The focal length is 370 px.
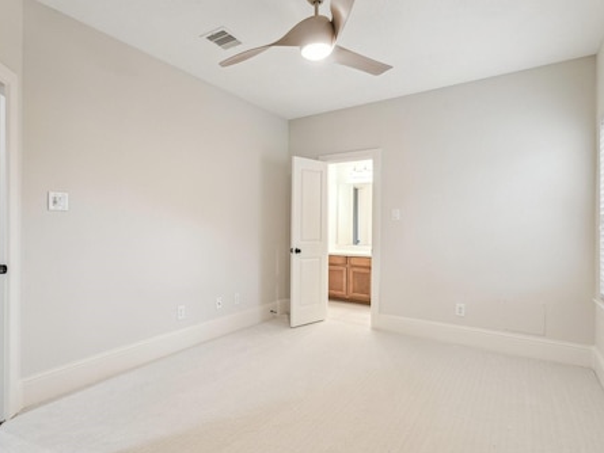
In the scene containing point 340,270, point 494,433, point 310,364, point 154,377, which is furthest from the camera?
point 340,270

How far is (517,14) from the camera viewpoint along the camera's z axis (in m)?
2.79

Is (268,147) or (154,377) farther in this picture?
(268,147)

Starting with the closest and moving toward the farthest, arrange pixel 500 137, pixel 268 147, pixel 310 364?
pixel 310 364
pixel 500 137
pixel 268 147

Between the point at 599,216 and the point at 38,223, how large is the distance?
14.4ft

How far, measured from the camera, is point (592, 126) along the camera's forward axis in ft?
11.7

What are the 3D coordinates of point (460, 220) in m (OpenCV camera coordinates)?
(1.63, -0.07, 4.13)

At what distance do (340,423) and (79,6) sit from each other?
3.22 meters

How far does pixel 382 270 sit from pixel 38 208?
11.7ft

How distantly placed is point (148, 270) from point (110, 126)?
4.08ft

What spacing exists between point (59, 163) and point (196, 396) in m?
1.90

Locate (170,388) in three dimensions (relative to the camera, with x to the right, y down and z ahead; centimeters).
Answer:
(-98, 119, 262)

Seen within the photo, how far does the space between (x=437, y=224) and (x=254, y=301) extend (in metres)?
2.28

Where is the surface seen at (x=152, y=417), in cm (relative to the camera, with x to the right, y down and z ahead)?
(-94, 119, 222)

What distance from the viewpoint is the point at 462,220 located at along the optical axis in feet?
13.5

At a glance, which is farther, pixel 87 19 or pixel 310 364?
pixel 310 364

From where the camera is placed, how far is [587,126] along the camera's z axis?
3.59 m

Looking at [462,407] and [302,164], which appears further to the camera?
[302,164]

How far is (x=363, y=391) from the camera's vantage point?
280 cm

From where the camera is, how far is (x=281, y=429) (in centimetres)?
220

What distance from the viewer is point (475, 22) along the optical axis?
112 inches

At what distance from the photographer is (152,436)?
203cm

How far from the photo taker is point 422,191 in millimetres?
4320
